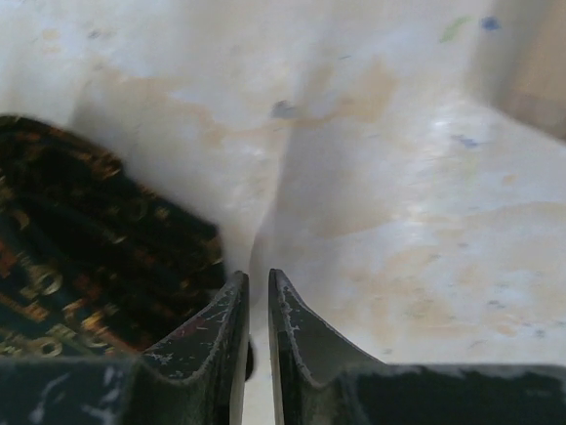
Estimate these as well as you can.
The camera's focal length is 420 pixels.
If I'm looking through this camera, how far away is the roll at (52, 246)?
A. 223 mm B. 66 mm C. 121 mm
C
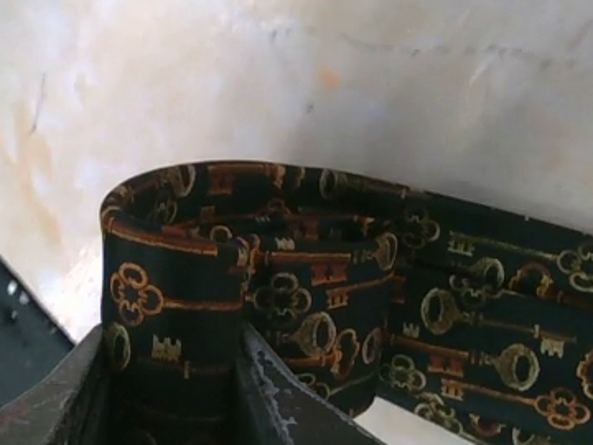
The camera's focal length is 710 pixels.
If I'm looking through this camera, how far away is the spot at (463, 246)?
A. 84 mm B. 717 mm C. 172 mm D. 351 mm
C
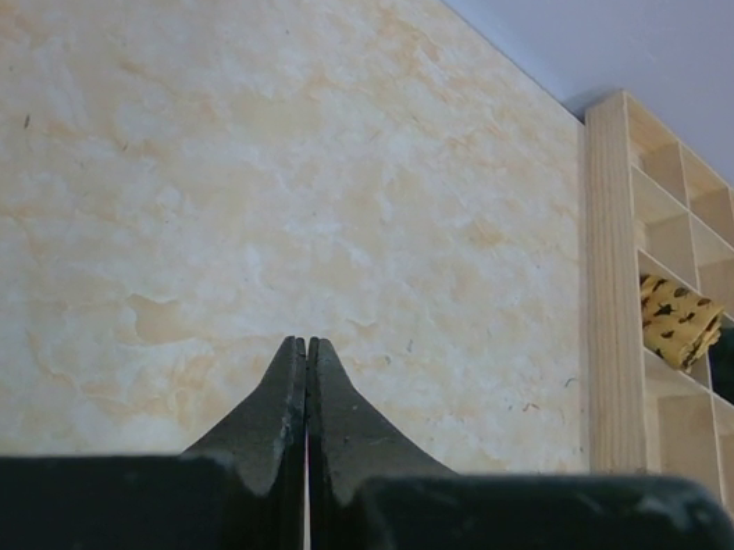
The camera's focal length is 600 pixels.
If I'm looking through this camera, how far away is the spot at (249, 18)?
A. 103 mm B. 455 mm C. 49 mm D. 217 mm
B
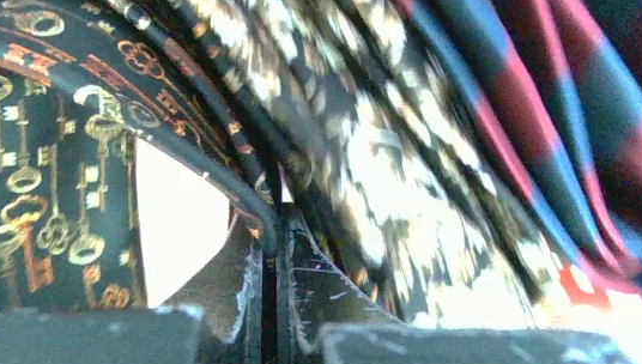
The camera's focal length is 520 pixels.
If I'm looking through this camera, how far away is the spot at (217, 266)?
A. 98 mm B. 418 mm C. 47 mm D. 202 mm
A
